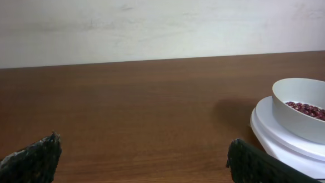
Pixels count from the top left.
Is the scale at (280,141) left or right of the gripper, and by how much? right 19.8 cm
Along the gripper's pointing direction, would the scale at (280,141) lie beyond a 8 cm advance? yes
